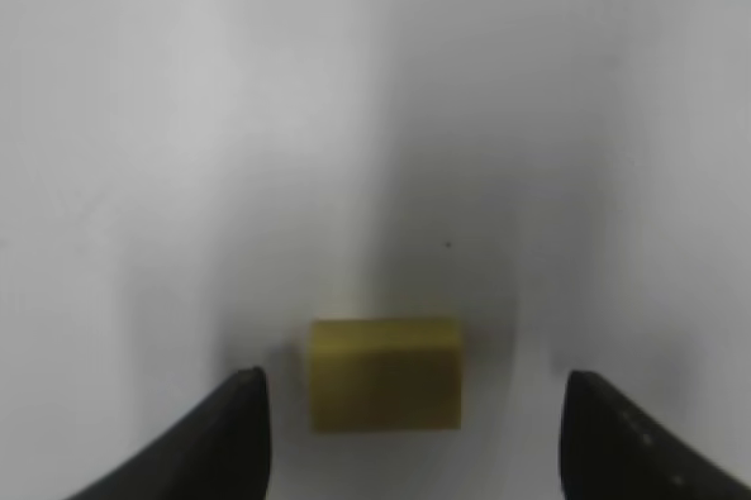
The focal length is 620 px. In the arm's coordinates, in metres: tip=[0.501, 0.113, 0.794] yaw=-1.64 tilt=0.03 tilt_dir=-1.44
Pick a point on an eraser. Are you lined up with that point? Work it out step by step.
Eraser: at (384, 374)
Where the gripper would land: (412, 409)
Gap right in the picture ~ -0.006 m
Gap up in the picture ~ 0.008 m
Picture right, in the arm's axes = (cos(yaw), sin(yaw)) = (cos(-1.64), sin(-1.64)) = (-0.069, -0.998)
Picture up, in the arm's axes = (-sin(yaw), cos(yaw)) = (0.998, -0.069)
Move = gap right * picture right + gap up * picture up = -0.006 * (-0.069, -0.998) + 0.008 * (0.998, -0.069) = (0.008, 0.005) m
New position = tip + move = (0.501, 0.113) + (0.008, 0.005) = (0.509, 0.118) m
Distance to move = sqrt(0.008**2 + 0.005**2) = 0.009 m
Lined up (within 0.02 m)? 0.009 < 0.02, so yes
